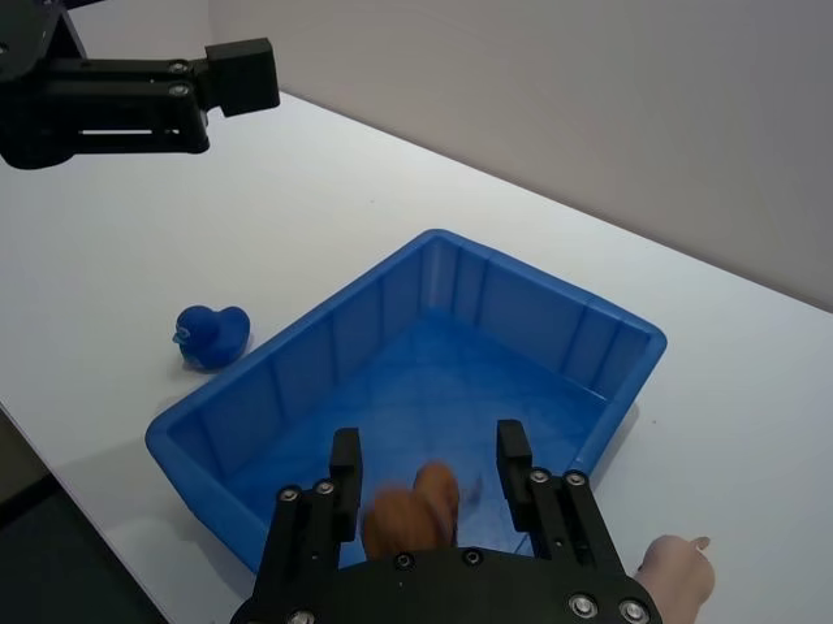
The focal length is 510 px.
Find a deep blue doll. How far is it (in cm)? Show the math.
Position in the image: (208, 336)
Edges: (173, 338), (247, 340)
Size in pixels = √((247 − 173)² + (340 − 338)²) = 74 px
True size ≈ 4.9 cm
Depth = focal length × true size ÷ size in pixels = 510 × 4.9 ÷ 74 = 33.8 cm
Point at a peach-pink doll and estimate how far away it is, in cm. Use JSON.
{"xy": [672, 572], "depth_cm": 22.9}
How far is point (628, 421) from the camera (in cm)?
34.7
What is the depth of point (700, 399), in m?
0.36
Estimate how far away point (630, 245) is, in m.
0.50
